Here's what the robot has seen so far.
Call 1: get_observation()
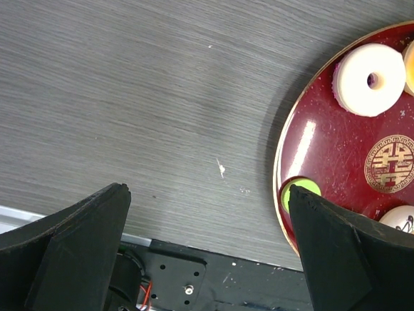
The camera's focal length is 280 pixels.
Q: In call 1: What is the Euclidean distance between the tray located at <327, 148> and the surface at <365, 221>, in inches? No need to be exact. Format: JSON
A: {"value_in": 9}
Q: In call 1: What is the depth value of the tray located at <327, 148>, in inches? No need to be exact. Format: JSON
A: {"value_in": 12}
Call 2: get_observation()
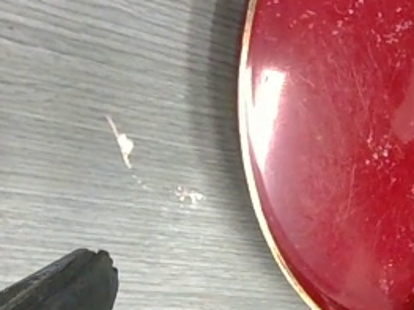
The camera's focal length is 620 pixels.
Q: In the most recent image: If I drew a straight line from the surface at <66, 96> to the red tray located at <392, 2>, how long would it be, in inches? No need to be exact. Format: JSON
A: {"value_in": 6}
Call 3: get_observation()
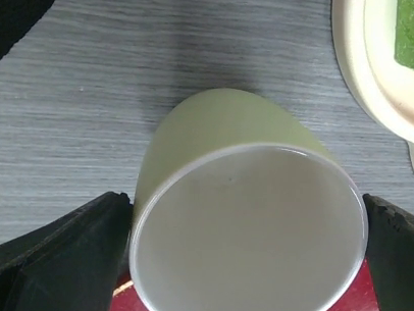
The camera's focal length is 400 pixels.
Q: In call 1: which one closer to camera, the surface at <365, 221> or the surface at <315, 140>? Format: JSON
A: {"value": "surface at <365, 221>"}
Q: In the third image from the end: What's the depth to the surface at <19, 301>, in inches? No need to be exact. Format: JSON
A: {"value_in": 3}
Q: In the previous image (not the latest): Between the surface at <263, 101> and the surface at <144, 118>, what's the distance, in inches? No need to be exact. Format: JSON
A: {"value_in": 2}
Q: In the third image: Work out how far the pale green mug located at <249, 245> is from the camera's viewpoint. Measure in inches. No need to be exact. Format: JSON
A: {"value_in": 6}
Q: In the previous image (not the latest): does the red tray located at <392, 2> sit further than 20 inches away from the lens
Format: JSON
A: {"value": false}
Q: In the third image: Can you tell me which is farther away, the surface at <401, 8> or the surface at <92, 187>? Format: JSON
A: {"value": "surface at <92, 187>"}
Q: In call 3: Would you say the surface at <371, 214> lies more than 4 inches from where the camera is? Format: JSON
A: {"value": true}
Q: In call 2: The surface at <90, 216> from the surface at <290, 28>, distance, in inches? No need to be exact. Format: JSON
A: {"value_in": 5}
